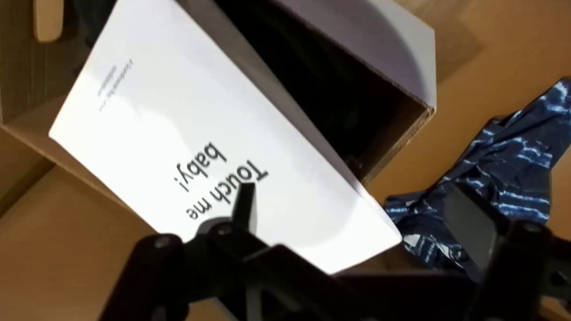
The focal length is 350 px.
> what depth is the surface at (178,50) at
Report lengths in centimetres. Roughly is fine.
approximately 27 centimetres
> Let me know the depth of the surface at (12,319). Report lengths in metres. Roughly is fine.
approximately 0.39 metres
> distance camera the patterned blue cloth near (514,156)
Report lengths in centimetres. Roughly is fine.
approximately 58 centimetres
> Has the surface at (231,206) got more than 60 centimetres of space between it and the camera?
no
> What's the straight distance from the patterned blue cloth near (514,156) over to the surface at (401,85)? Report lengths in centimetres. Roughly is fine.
approximately 46 centimetres
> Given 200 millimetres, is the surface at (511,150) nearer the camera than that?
no
